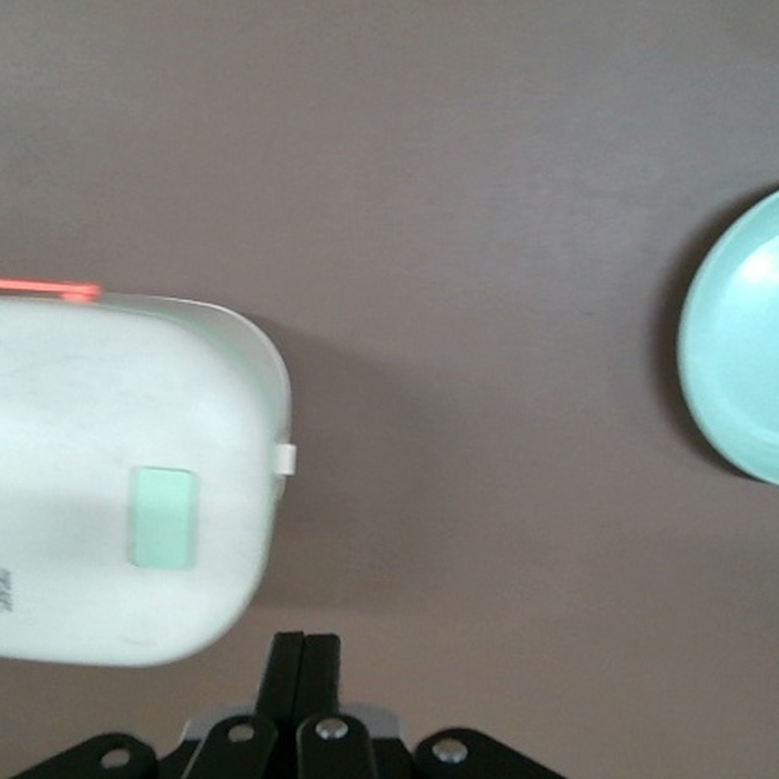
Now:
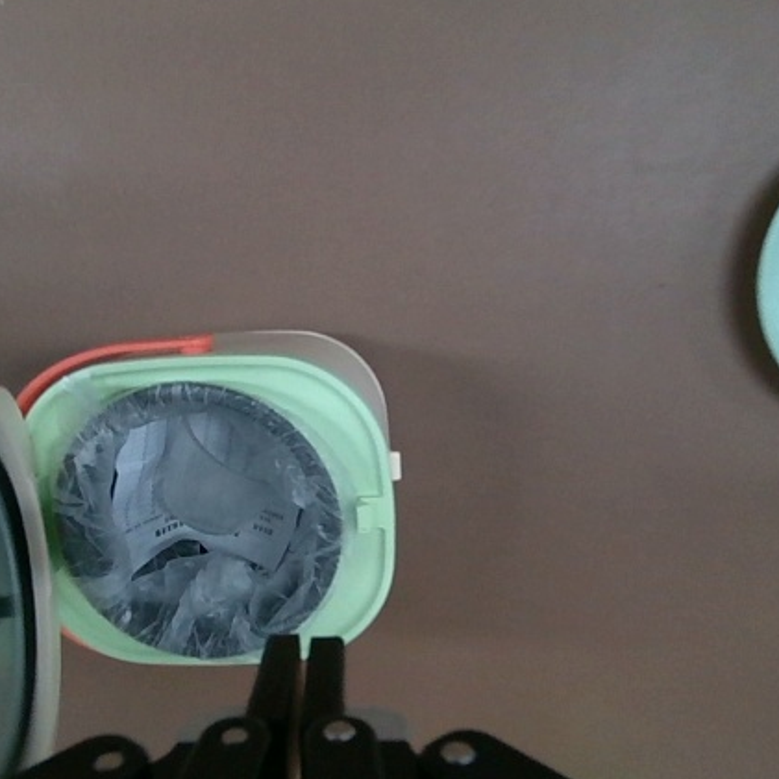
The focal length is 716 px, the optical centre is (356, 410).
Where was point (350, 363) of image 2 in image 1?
[255, 344]
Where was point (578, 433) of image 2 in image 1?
[485, 452]
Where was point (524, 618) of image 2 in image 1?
[406, 637]
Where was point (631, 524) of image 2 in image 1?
[527, 553]
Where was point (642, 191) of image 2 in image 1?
[581, 214]
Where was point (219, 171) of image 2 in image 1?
[148, 121]
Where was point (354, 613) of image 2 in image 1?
[211, 607]
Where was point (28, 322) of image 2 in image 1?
out of view
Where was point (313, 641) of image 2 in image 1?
on the gripper
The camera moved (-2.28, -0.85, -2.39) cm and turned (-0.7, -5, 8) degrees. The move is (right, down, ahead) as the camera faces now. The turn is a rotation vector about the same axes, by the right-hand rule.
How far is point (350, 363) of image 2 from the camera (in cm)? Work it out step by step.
Match in image 1: (255, 344)
Lens distortion: small
Without the rotation = (255, 344) rotated by (0.7, 5, -8) degrees = (309, 346)
Parallax in x = 309 − 350 = -41 px
Pixels from centre = 309 − 356 = -47 px
Depth = (focal length × move right − pixels from centre × move ahead) / parallax = (716 × (-2.28) − (-47) × (-2.39)) / (-41) = (-1632.48 − 112.33) / (-41) = -1744.81 / (-41) = 42.6 cm
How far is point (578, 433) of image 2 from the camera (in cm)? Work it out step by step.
Match in image 1: (485, 452)
Lens distortion: small
Without the rotation = (485, 452) rotated by (0.7, 5, -8) degrees = (555, 421)
Parallax in x = 555 − 578 = -23 px
Pixels from centre = 555 − 356 = 199 px
Depth = (focal length × move right − pixels from centre × move ahead) / parallax = (716 × (-2.28) − 199 × (-2.39)) / (-23) = (-1632.48 − (-475.61)) / (-23) = -1156.87 / (-23) = 50.3 cm
